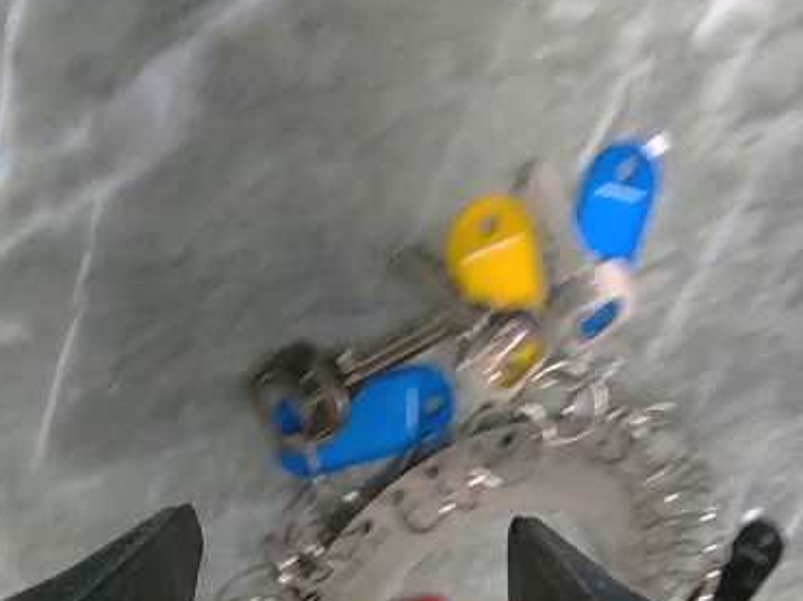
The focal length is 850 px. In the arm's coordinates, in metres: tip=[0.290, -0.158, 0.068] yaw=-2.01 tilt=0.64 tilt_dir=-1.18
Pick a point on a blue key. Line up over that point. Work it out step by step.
Blue key: pixel (402, 406)
Where the gripper would land: (250, 412)
Offset right in the picture ≈ 0.037 m
Offset up in the picture ≈ -0.004 m
Picture right, in the arm's axes = (cos(yaw), sin(yaw)) = (cos(-2.01), sin(-2.01)) = (-0.425, -0.905)
Picture up, in the arm's axes = (-sin(yaw), cos(yaw)) = (0.905, -0.425)
Move = offset right * picture right + offset up * picture up = 0.037 * (-0.425, -0.905) + (-0.004) * (0.905, -0.425) = (-0.019, -0.032) m
New position = tip + move = (0.290, -0.158) + (-0.019, -0.032) = (0.271, -0.190) m
Distance to move = sqrt((-0.019)^2 + (-0.032)^2) = 0.037 m
Lined up already (within 0.02 m)? 0.037 >= 0.02, so no
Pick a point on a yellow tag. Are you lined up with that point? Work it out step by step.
Yellow tag: pixel (495, 259)
Where the gripper would land: (250, 412)
Offset right in the picture ≈ 0.061 m
Offset up in the picture ≈ 0.031 m
Picture right, in the arm's axes = (cos(yaw), sin(yaw)) = (cos(-2.01), sin(-2.01)) = (-0.425, -0.905)
Picture up, in the arm's axes = (-sin(yaw), cos(yaw)) = (0.905, -0.425)
Move = offset right * picture right + offset up * picture up = 0.061 * (-0.425, -0.905) + 0.031 * (0.905, -0.425) = (0.002, -0.068) m
New position = tip + move = (0.290, -0.158) + (0.002, -0.068) = (0.292, -0.226) m
Distance to move = sqrt(0.002^2 + (-0.068)^2) = 0.068 m
Lined up (within 0.02 m)? 0.068 >= 0.02, so no
